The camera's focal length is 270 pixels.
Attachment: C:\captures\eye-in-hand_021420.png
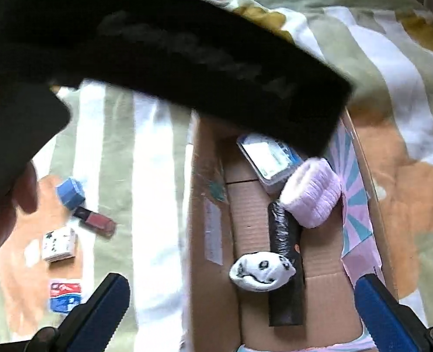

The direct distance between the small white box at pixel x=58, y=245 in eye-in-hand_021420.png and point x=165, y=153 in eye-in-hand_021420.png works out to 8.3in.
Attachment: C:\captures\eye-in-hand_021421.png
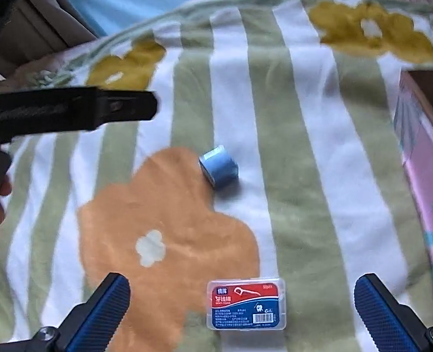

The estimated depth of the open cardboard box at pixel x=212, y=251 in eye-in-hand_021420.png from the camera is 9.2in.
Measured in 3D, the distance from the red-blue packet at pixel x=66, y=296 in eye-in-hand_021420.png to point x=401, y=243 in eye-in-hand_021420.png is 16.4in.
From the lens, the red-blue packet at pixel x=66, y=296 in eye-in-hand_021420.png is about 11.1in away.
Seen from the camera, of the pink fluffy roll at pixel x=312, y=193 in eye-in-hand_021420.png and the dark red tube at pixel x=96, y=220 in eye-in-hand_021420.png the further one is the dark red tube.
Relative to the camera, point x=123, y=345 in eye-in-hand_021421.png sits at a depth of 9.8in.
